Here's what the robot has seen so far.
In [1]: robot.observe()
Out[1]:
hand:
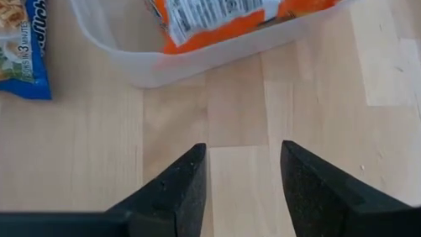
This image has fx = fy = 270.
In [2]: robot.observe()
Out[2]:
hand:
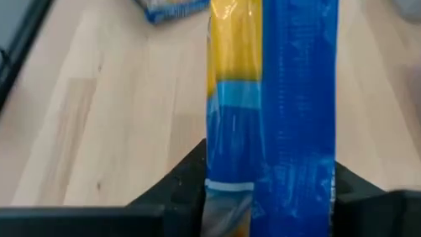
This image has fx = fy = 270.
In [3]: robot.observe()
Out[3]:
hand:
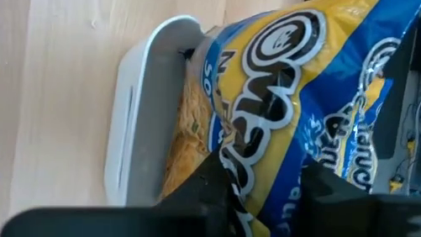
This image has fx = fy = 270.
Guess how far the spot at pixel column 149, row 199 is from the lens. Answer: about 220 mm
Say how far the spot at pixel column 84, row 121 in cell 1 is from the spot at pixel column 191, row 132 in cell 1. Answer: about 74 mm
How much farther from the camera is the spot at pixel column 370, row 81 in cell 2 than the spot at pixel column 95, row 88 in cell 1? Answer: 154 mm
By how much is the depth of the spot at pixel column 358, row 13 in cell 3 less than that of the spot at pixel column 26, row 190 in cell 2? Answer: 184 mm
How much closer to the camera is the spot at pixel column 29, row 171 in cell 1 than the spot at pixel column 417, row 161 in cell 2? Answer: 117 mm
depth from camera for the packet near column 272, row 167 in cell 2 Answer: about 65 mm
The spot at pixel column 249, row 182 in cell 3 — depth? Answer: about 72 mm
